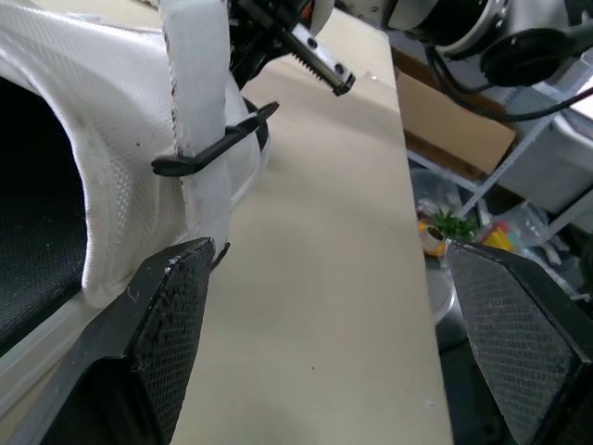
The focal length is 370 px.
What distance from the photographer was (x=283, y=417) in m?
0.14

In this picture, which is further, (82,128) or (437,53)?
(437,53)

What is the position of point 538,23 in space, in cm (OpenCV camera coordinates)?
(16.5, -13.6, 24.7)

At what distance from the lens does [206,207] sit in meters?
0.11

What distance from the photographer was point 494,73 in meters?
0.28

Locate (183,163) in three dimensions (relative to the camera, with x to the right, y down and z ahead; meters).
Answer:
(-0.028, -0.014, 0.089)

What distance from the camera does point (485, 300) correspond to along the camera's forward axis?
0.08 m

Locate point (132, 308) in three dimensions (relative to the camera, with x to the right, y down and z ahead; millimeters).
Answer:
(-29, 15, 63)

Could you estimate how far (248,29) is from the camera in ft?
0.59

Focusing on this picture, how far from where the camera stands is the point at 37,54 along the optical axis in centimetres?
7.5

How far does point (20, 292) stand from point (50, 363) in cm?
2.6

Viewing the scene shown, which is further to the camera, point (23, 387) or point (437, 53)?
point (437, 53)

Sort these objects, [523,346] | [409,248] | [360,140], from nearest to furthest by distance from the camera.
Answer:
1. [523,346]
2. [409,248]
3. [360,140]

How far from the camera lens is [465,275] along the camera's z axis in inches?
3.67

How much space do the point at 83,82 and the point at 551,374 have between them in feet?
0.36

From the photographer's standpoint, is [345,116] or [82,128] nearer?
[82,128]

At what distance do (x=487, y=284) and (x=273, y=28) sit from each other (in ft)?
0.50

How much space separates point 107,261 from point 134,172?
0.078 ft

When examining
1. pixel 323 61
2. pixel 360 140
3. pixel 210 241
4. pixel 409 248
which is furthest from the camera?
pixel 360 140

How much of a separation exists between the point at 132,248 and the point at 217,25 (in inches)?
2.39

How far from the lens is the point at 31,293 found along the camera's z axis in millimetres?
94

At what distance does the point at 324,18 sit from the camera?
8.66 inches
